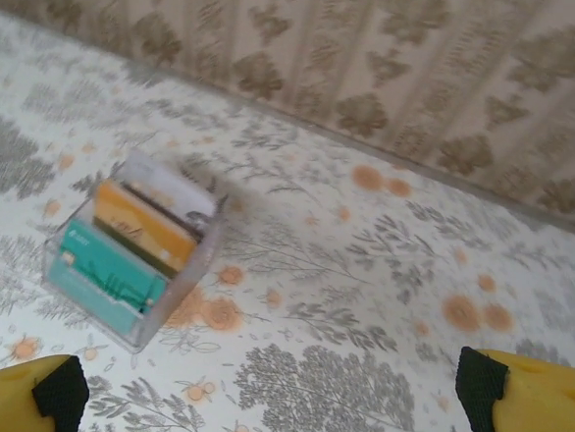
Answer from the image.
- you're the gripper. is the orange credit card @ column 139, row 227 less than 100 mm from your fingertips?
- No.
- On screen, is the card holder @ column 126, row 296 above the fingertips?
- Yes.
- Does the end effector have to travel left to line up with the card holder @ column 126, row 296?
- Yes.
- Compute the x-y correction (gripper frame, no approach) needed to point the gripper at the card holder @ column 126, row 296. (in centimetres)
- 11 cm to the left and 10 cm down.
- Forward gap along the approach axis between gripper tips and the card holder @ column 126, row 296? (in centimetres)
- 17 cm.
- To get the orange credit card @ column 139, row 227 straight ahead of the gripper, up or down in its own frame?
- Down.
